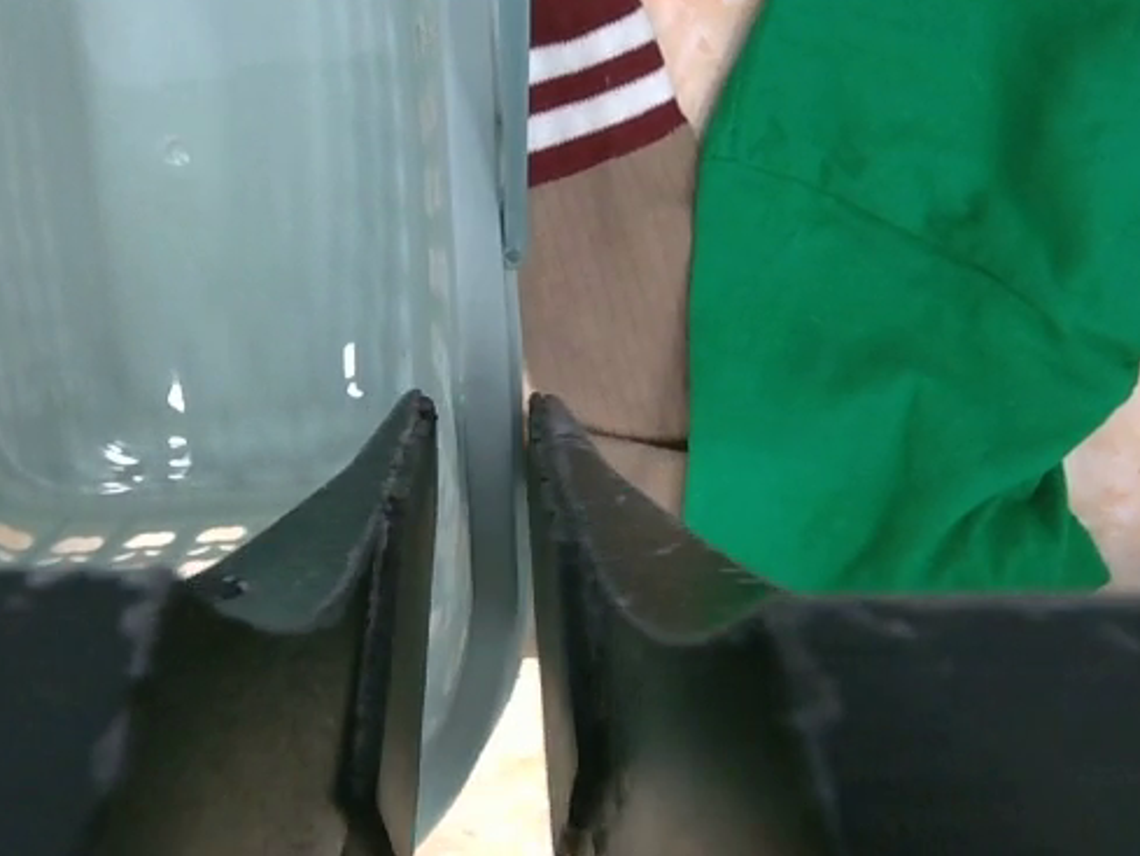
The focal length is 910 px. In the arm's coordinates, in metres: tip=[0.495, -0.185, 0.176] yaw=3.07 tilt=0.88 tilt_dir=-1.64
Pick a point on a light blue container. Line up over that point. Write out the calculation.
Light blue container: pixel (127, 43)
Spot straight below the gripper: (484, 419)
Offset right in the image ≈ -0.114 m
Offset up in the image ≈ 0.102 m
Image right, in the arm's axes = (cos(yaw), sin(yaw)) = (cos(3.07), sin(3.07)) = (-0.997, 0.072)
Image up, in the arm's axes = (-sin(yaw), cos(yaw)) = (-0.072, -0.997)
Move = offset right × image right + offset up × image up = -0.114 × (-0.997, 0.072) + 0.102 × (-0.072, -0.997) = (0.106, -0.110) m
Goal = tip + move = (0.495, -0.185) + (0.106, -0.110) = (0.601, -0.295) m
Length of the move = √(0.106² + (-0.110)²) = 0.153 m
Lined up before moving (within 0.02 m)? 0.153 ≥ 0.02, so no
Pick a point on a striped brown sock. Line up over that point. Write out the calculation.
Striped brown sock: pixel (614, 150)
Spot straight below the gripper: (484, 419)
Offset right in the image ≈ 0.039 m
Offset up in the image ≈ 0.069 m
Image right, in the arm's axes = (cos(yaw), sin(yaw)) = (cos(3.07), sin(3.07)) = (-0.997, 0.072)
Image up, in the arm's axes = (-sin(yaw), cos(yaw)) = (-0.072, -0.997)
Move = offset right × image right + offset up × image up = 0.039 × (-0.997, 0.072) + 0.069 × (-0.072, -0.997) = (-0.044, -0.066) m
Goal = tip + move = (0.495, -0.185) + (-0.044, -0.066) = (0.451, -0.251) m
Length of the move = √((-0.044)² + (-0.066)²) = 0.079 m
Lined up before moving (within 0.02 m)? 0.079 ≥ 0.02, so no
